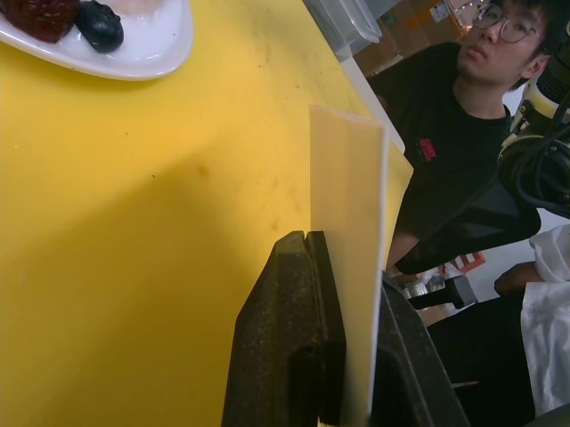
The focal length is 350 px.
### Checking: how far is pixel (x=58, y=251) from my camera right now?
Close to 8.6 cm.

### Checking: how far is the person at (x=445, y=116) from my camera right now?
Close to 85.5 cm.

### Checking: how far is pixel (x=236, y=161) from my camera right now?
Close to 16.1 cm.

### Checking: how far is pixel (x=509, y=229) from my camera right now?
Close to 113.0 cm.

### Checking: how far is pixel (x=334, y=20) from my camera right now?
Close to 42.1 cm.

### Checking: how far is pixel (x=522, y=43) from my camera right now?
Close to 70.8 cm.

